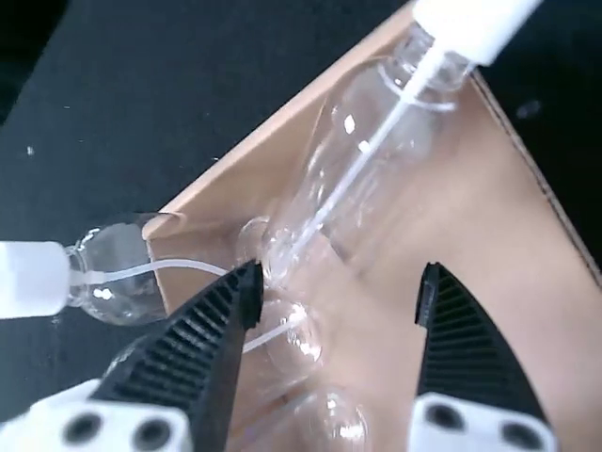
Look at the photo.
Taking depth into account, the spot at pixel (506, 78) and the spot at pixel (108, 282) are 0.15 meters apart.
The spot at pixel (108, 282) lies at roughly 0.14 meters from the camera.
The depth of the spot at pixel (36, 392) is 0.42 meters.
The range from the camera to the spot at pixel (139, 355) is 0.09 meters.
